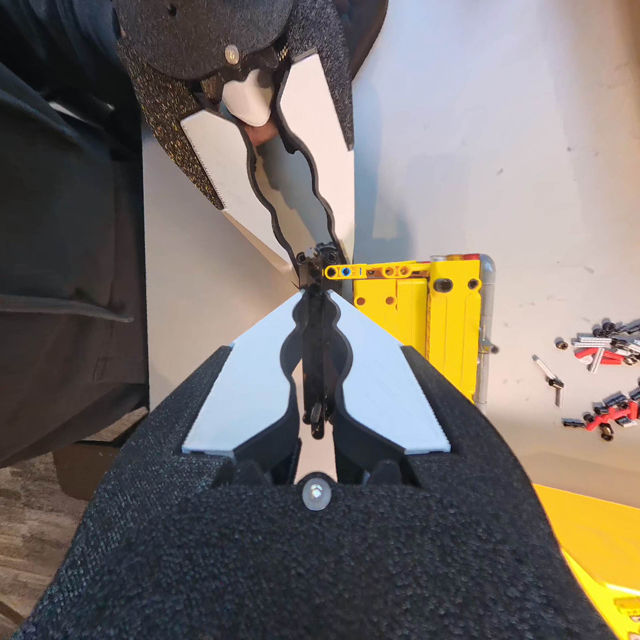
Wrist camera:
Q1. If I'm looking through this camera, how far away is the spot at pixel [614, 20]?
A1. 193 mm

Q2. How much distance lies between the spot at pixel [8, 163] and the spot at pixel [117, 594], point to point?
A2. 263 mm

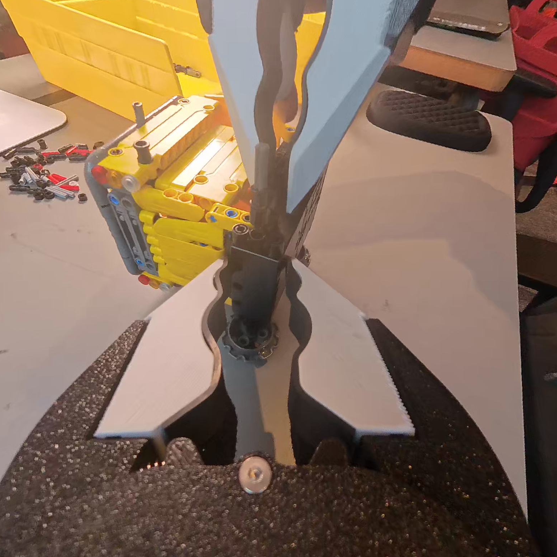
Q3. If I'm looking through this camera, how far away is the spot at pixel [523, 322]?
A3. 265 mm

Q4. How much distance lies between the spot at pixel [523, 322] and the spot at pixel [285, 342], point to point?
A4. 217 mm

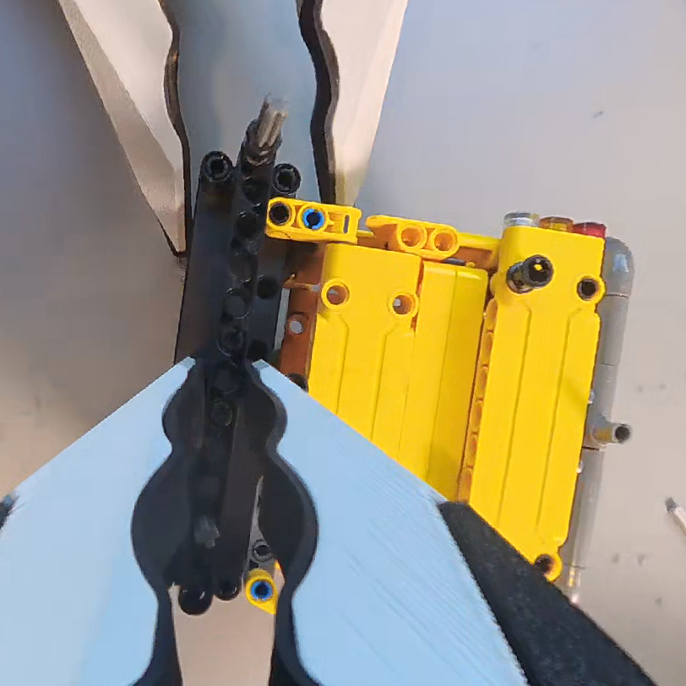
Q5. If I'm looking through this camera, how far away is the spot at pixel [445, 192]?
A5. 293 mm

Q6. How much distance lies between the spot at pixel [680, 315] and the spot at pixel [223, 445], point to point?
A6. 238 mm

